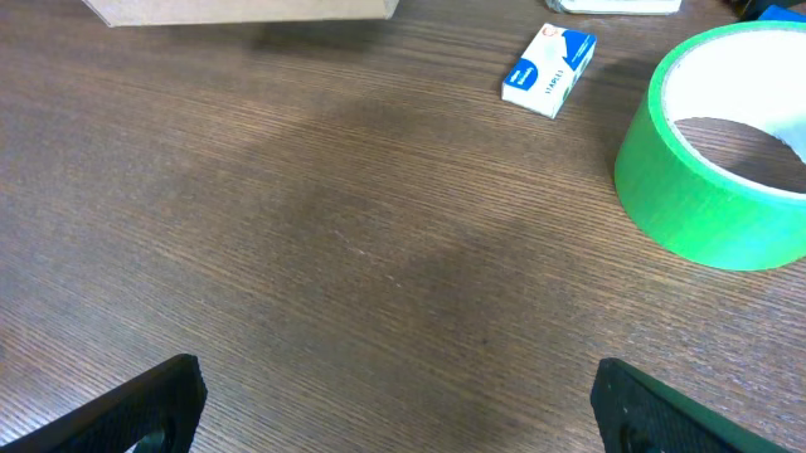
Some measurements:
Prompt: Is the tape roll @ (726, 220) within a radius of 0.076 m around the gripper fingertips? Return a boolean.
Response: false

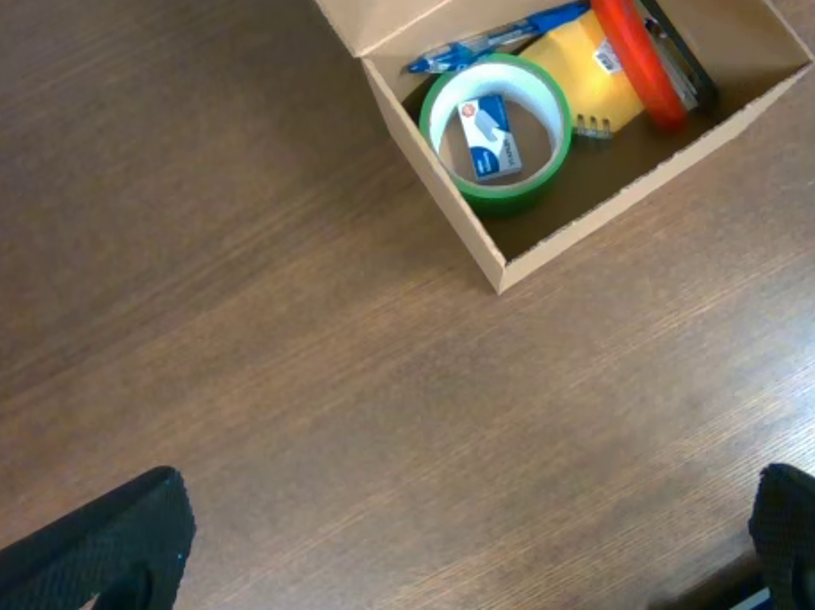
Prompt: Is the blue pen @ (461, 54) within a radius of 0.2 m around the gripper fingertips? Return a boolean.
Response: false

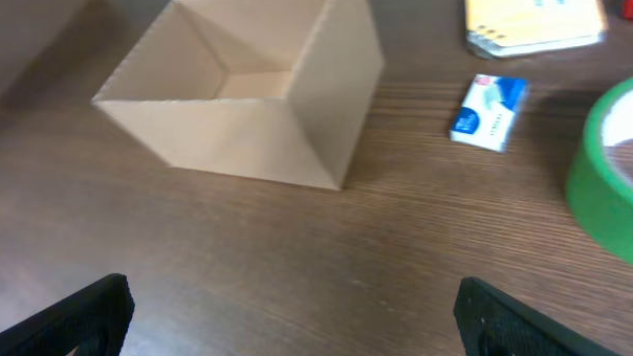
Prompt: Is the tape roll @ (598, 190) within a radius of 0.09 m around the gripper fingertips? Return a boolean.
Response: false

